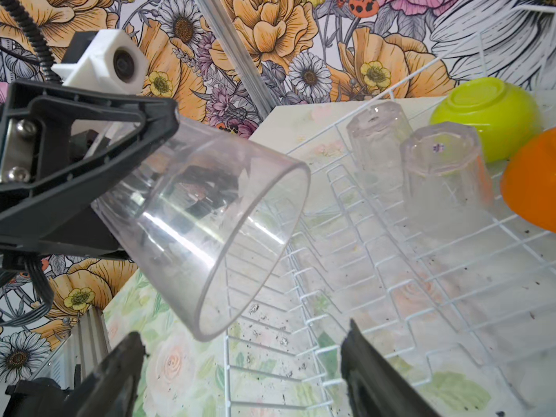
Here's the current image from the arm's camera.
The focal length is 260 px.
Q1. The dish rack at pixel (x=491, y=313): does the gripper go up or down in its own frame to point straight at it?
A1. Down.

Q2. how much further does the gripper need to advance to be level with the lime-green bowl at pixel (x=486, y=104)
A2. 244 mm.

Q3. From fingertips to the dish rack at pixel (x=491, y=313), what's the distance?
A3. 290 mm.

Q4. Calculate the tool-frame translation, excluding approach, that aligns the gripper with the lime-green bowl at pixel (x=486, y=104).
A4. Right by 279 mm and up by 40 mm.

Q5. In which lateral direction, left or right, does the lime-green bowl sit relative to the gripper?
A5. Right.

